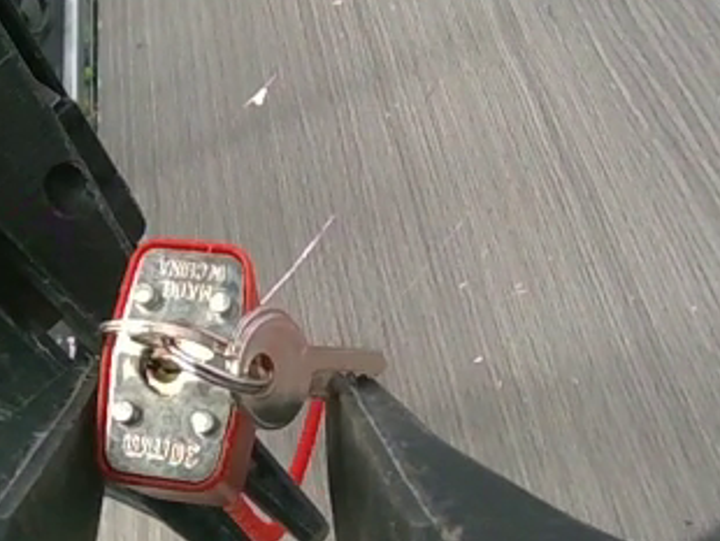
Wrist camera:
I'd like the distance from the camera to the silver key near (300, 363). Looks like 13.2 cm.
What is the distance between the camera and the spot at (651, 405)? Somewhere near 33.4 cm.
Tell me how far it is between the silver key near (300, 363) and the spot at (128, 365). Estimated: 2.5 cm.
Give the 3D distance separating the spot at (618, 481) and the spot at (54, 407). They're about 24.9 cm apart.
